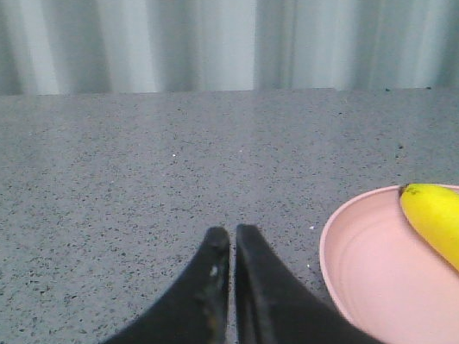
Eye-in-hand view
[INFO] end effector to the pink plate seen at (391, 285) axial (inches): 5.6
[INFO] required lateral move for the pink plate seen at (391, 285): right
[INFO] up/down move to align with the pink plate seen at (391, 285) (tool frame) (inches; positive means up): -4.4
